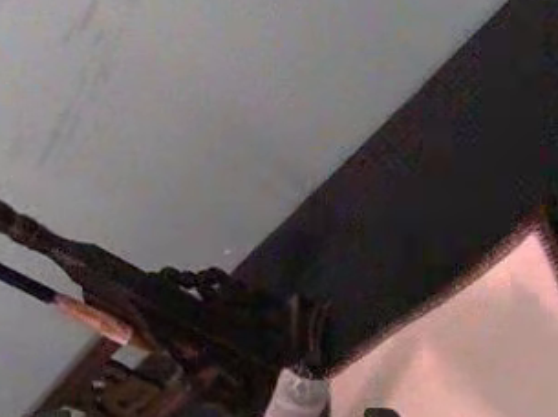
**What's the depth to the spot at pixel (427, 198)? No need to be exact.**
36cm.

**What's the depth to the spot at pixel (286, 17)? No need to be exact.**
40cm.

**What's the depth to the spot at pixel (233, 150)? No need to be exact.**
46cm.

